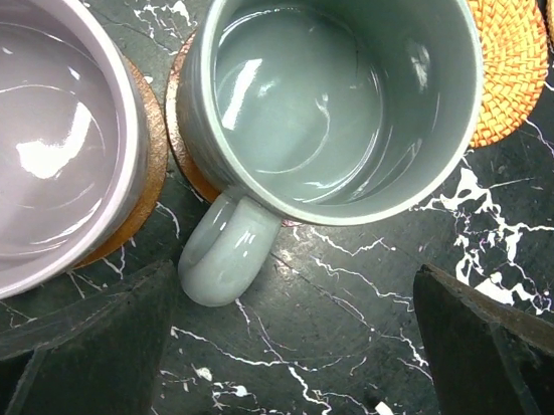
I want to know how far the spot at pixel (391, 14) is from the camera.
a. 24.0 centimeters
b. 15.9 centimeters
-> b.
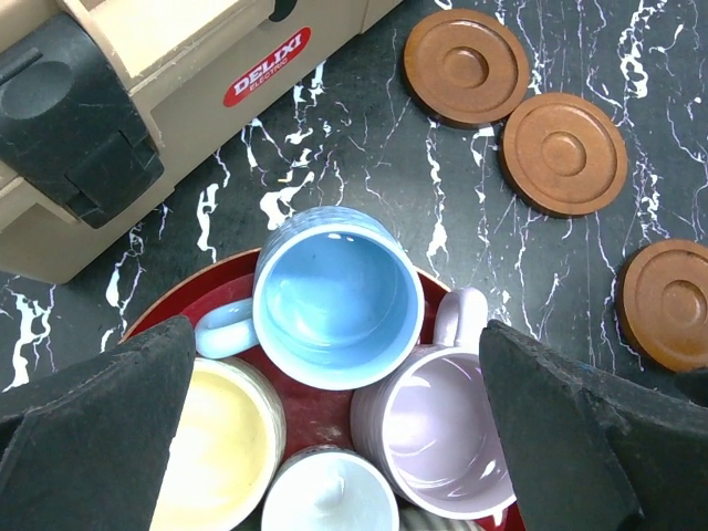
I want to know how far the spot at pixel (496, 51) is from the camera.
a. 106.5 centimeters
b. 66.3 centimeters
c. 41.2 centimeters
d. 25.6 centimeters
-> c.
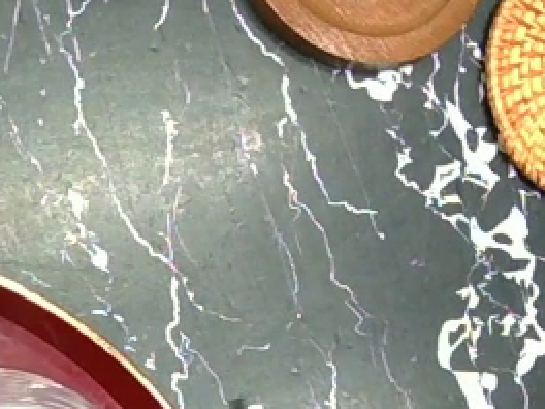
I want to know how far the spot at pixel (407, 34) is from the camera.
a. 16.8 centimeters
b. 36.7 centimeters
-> b.
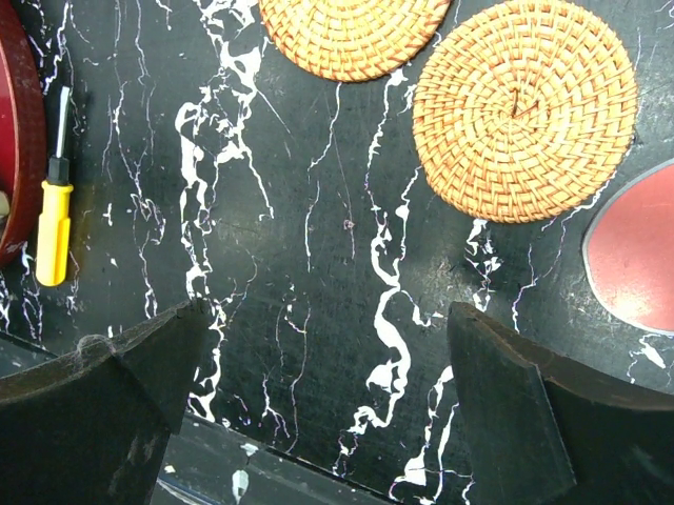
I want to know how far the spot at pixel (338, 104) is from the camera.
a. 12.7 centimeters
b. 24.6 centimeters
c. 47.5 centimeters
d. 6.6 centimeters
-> b.
